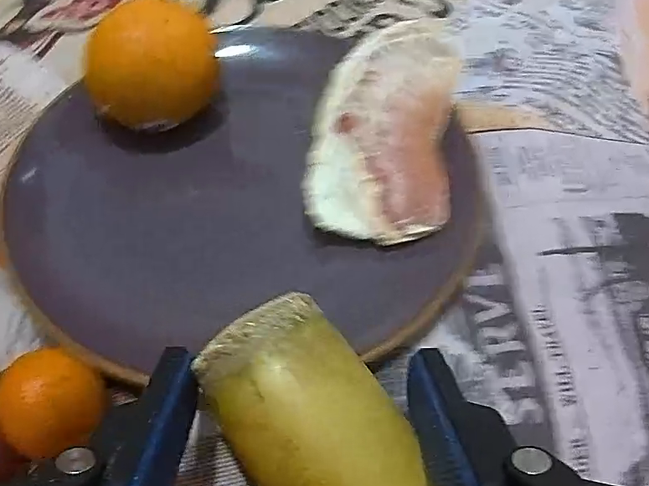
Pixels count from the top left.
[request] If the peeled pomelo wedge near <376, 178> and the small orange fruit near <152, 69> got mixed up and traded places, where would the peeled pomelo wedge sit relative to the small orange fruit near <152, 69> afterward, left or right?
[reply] left
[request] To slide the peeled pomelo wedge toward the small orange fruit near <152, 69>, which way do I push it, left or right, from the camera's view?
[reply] left
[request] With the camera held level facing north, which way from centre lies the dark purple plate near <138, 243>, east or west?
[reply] west
